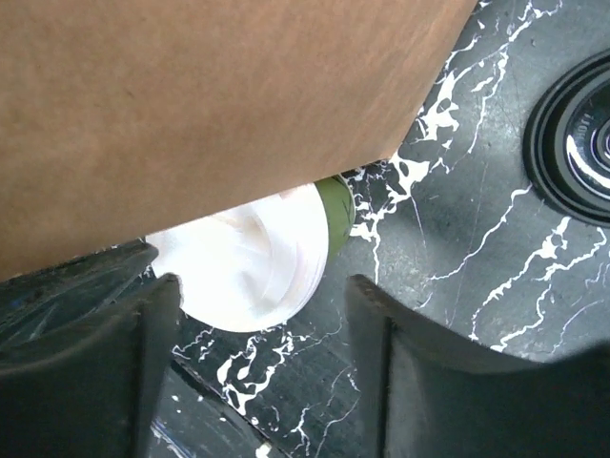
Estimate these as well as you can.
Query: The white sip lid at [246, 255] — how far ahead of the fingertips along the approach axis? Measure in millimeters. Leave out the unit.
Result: 24
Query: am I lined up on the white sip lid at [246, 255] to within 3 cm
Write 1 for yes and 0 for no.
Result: 1
